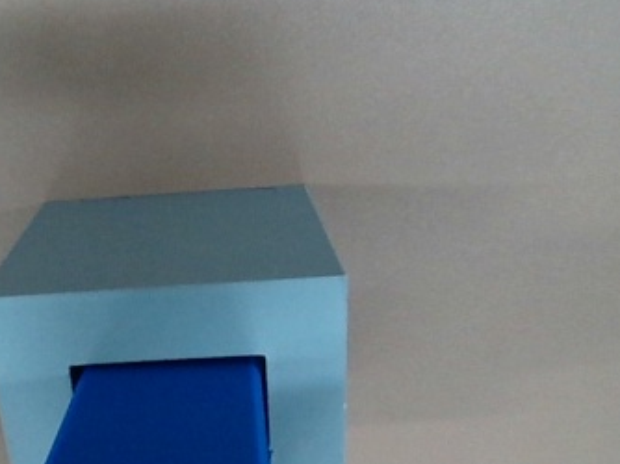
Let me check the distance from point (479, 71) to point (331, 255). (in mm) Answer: 96
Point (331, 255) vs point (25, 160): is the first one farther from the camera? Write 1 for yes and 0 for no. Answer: 0
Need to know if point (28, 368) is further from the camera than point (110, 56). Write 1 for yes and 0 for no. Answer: 0
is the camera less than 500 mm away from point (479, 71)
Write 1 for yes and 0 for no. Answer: 1
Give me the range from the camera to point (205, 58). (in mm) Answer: 233
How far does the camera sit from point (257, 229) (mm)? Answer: 209
